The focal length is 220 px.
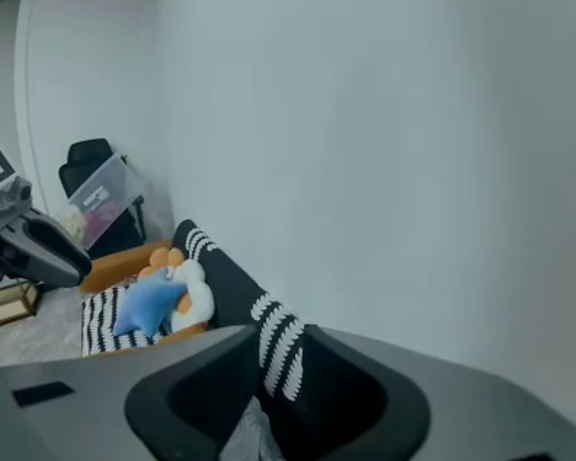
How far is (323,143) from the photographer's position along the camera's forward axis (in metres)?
0.370

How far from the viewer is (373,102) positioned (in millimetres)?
280

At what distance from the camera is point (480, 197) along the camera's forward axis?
0.211m

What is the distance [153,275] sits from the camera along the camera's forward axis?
34.92 inches

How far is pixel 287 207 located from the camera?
0.495 meters

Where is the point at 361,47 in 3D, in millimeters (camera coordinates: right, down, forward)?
(111, -275, 260)

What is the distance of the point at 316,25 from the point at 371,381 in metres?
0.479

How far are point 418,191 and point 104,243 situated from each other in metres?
1.804

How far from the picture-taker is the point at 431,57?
0.199m

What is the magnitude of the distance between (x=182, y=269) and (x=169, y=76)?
1.073 metres

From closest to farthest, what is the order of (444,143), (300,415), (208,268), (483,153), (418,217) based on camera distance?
(483,153)
(444,143)
(418,217)
(300,415)
(208,268)

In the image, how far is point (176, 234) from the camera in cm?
115.8

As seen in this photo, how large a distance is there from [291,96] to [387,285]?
1.309 ft

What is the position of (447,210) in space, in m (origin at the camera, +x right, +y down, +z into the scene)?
(0.206, -0.025, 0.247)

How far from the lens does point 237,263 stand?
2.604ft

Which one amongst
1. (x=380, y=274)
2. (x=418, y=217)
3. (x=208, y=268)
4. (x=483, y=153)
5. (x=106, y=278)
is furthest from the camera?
(x=106, y=278)

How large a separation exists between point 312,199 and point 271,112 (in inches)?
8.74

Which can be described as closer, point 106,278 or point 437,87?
point 437,87

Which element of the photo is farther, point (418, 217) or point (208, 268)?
point (208, 268)

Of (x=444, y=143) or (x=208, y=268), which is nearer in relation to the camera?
(x=444, y=143)

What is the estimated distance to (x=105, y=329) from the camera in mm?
750

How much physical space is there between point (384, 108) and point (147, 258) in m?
1.281

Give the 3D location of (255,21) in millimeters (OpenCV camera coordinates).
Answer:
(-80, -510, 404)
